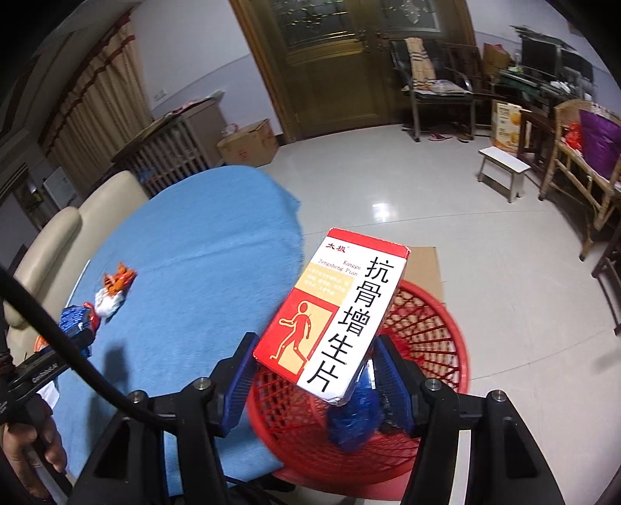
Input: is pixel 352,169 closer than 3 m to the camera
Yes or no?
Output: Yes.
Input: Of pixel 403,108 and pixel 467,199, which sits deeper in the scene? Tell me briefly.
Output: Of pixel 403,108 and pixel 467,199, the one sitting further away is pixel 403,108.
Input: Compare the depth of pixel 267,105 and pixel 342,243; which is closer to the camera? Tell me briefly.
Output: Weighing pixel 267,105 against pixel 342,243 for camera distance, the nearer is pixel 342,243.
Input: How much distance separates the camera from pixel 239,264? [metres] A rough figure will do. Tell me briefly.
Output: Pixel 239,264 has a depth from the camera of 0.3 m.
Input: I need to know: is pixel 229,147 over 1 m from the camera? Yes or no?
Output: Yes.
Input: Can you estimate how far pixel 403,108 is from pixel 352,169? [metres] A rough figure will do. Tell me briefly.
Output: Pixel 403,108 lies at a distance from pixel 352,169 of about 1.2 m.
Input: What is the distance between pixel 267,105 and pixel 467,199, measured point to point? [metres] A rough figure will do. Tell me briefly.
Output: Measured in 3D, the distance from pixel 267,105 to pixel 467,199 is 2.1 m.
